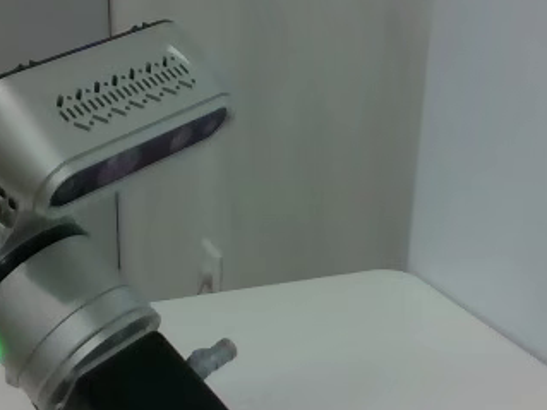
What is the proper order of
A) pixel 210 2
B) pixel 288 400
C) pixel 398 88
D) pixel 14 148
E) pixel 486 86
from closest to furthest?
pixel 14 148, pixel 288 400, pixel 486 86, pixel 398 88, pixel 210 2

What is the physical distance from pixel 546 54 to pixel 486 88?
67 millimetres

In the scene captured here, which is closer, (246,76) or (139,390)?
(139,390)

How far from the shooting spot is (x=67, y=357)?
358 mm

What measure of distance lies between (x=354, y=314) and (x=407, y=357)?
0.228 feet

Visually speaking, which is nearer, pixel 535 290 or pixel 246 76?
pixel 535 290

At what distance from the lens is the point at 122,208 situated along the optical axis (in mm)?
2069

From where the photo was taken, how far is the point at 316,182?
1.334 metres

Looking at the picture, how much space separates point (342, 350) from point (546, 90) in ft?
0.725

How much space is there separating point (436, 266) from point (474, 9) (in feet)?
0.659

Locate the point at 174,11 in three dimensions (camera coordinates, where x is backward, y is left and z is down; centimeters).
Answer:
(-171.0, 16.3, -31.8)

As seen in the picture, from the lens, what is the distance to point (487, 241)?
2.488 ft

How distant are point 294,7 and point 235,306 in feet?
2.159

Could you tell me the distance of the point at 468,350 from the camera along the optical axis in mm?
726

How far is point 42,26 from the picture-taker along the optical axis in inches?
76.09

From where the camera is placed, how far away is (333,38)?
4.122ft

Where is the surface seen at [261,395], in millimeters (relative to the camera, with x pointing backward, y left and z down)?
(-655, 8, 121)

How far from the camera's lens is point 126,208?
2.046 metres

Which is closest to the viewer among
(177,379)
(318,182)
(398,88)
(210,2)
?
(177,379)

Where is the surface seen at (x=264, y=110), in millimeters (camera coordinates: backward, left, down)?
(-1446, 12, -131)

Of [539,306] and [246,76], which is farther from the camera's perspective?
[246,76]

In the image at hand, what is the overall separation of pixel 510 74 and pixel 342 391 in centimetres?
24.6

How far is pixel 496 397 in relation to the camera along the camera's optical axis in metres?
0.670
